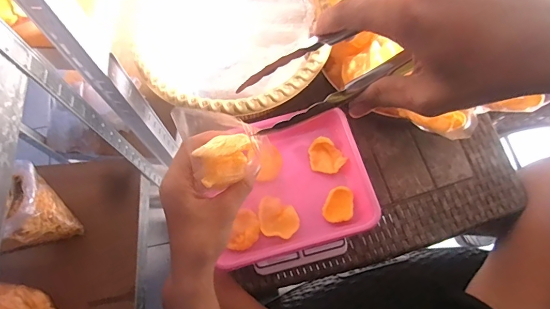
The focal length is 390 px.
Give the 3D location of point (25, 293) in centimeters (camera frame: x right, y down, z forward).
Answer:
(-37.8, 21.0, 58.6)

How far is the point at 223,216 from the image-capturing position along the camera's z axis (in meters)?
0.360

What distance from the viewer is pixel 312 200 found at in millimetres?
518

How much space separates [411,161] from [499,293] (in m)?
0.219

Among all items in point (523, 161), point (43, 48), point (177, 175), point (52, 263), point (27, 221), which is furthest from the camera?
point (523, 161)

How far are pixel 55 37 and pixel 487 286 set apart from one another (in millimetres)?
660

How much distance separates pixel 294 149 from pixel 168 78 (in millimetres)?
226

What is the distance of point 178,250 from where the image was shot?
35.2 cm

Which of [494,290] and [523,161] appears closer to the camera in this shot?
[494,290]

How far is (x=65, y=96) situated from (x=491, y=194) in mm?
599

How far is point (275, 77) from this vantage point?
570 mm

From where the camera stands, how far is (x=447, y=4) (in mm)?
206

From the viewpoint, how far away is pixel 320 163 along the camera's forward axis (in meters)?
0.535

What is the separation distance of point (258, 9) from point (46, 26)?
0.972ft

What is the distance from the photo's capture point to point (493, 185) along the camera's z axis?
1.846ft

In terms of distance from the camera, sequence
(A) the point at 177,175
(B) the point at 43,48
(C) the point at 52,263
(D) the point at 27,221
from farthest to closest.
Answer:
(C) the point at 52,263
(D) the point at 27,221
(B) the point at 43,48
(A) the point at 177,175

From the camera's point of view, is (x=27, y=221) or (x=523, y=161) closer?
(x=27, y=221)

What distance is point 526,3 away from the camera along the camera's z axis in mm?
206

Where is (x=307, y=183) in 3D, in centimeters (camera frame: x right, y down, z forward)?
(4.5, 3.9, 52.8)

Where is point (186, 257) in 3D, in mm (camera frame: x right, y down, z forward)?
(-79, 92, 346)

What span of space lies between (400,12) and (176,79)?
1.461ft

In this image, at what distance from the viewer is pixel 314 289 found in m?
0.656

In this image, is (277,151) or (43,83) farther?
(277,151)
